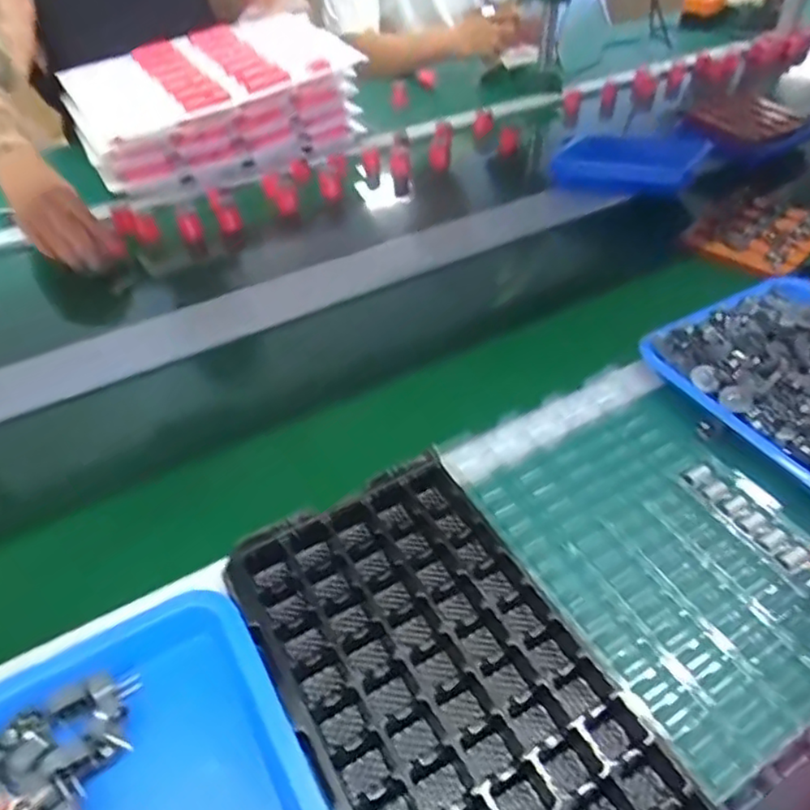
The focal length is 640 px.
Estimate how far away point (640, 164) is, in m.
1.024
